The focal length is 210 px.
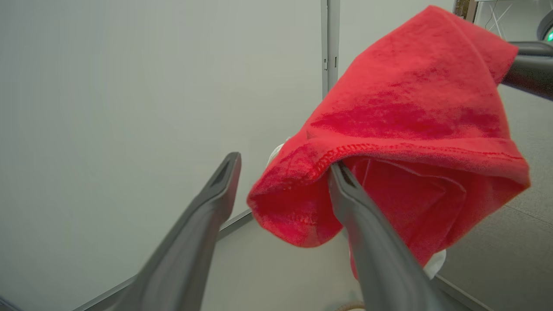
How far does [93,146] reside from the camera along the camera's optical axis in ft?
1.32

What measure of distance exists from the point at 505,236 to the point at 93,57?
0.76 m

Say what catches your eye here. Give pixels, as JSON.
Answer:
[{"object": "red hem", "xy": [346, 148]}]

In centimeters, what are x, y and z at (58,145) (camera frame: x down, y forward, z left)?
(-1.8, 36.9, 40.1)

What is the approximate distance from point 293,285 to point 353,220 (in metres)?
0.60

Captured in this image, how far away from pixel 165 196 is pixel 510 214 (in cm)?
69.6

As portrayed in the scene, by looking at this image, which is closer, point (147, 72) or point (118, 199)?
point (147, 72)

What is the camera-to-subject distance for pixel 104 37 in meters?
0.34

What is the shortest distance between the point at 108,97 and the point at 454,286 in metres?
0.79

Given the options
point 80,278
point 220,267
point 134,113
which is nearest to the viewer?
point 134,113

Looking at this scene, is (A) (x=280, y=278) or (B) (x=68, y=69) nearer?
(B) (x=68, y=69)

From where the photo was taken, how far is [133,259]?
550 mm

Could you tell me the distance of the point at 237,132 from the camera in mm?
580

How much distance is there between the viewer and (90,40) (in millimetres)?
333

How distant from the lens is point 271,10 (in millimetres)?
493

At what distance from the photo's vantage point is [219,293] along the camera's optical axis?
0.58 m

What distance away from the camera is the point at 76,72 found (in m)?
0.34

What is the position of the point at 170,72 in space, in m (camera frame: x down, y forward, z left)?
(-0.172, 0.428, 0.219)
